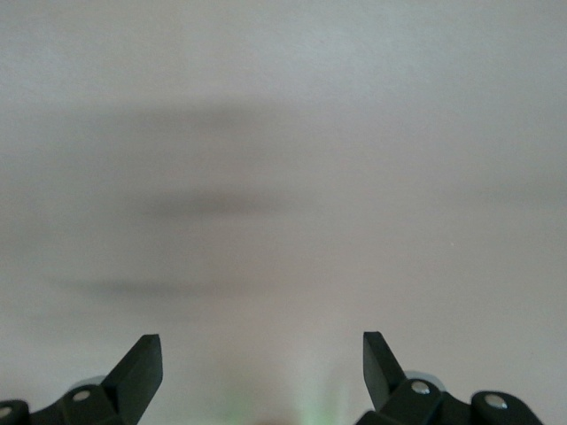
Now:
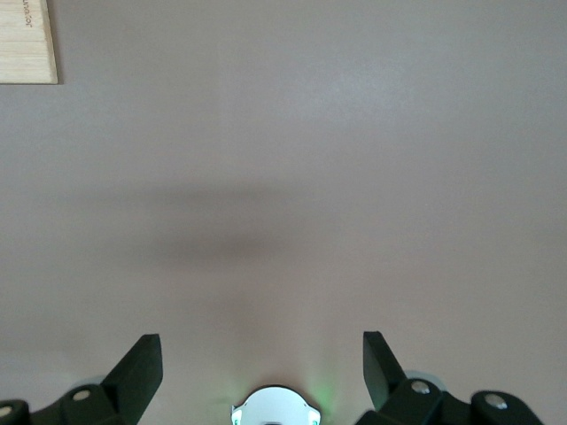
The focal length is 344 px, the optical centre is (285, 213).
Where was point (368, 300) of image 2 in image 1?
hidden
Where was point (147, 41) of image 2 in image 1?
[80, 33]
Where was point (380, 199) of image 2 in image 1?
[395, 239]
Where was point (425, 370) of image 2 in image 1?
hidden
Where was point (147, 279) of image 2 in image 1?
[111, 330]
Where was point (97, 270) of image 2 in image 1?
[47, 321]
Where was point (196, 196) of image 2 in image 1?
[164, 237]
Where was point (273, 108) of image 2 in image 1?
[261, 128]
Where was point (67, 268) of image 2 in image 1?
[9, 320]
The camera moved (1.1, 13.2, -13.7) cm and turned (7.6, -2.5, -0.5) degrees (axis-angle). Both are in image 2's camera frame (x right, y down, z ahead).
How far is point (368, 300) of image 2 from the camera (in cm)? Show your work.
In image 1: hidden, so can't triangulate
Estimated depth: about 67.1 cm
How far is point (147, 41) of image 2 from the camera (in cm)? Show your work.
In image 1: (80, 33)
Lens distortion: small
With the camera's turn undone = (80, 33) rotated by (-7.6, 2.5, 0.5) degrees = (112, 90)
Disparity in y = 90 - 41 = 49 px
Pixels from centre = 90 - 213 = -123 px
Depth = (focal length * move down - pixels from centre * move ahead) / disparity = (344 * 13.2 - (-123) * (-13.7)) / 49 = (4540.8 - 1685.1) / 49 = 2855.7 / 49 = 58.3 cm
